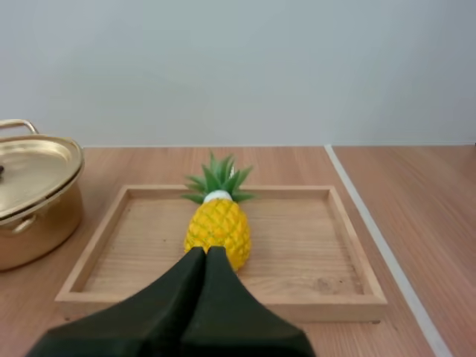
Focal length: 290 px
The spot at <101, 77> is 116 millimeters above the tabletop.
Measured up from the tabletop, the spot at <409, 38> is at 168 millimeters.
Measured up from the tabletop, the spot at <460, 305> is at 0 millimeters.
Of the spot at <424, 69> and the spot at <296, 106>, the spot at <424, 69> is higher.
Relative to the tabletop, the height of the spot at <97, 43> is 162 millimeters.
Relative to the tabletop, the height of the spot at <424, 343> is 0 millimeters.
